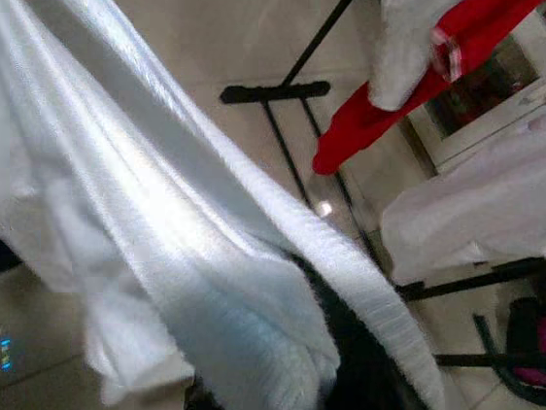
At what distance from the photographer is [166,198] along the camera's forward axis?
2.95 inches

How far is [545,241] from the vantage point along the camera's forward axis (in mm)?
577

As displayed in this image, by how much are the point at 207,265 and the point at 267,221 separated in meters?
0.01

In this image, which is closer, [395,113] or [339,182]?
[395,113]

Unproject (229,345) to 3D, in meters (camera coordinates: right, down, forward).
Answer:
(-0.007, 0.022, 0.061)

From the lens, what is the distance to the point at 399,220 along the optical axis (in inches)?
34.54

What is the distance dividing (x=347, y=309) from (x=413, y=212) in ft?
2.72

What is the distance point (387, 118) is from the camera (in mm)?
699

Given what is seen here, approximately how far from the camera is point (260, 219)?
0.246 feet

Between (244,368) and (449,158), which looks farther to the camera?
(449,158)

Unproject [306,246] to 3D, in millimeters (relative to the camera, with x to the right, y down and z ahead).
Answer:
(6, 8, 72)

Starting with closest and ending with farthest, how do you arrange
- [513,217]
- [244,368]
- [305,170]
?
[244,368] → [513,217] → [305,170]

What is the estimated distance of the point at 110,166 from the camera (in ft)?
0.25

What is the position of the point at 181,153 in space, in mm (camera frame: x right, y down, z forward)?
(-20, -11, 82)

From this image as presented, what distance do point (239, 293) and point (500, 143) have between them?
80.5 centimetres

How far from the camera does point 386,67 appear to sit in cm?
65.0

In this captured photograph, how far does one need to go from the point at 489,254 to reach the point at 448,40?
361 millimetres

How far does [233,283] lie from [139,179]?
1.13 inches

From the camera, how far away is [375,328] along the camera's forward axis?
67 mm

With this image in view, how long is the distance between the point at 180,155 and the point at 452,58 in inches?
21.66

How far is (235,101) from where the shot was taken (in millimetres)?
1031

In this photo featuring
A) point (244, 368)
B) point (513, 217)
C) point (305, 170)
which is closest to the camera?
point (244, 368)

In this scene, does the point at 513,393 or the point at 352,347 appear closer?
the point at 352,347
